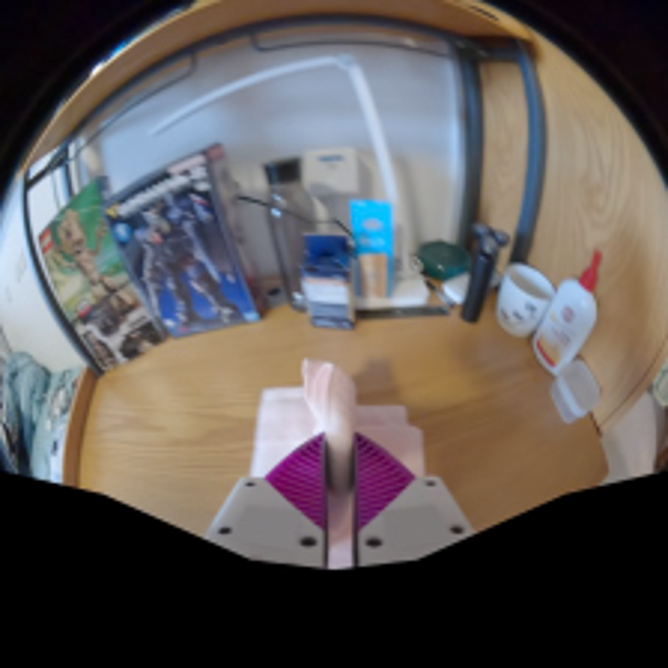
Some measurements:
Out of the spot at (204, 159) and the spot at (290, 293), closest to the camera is the spot at (204, 159).
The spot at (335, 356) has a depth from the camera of 0.384 m.
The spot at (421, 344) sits 0.381 m from the camera.
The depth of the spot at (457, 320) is 0.407 m.
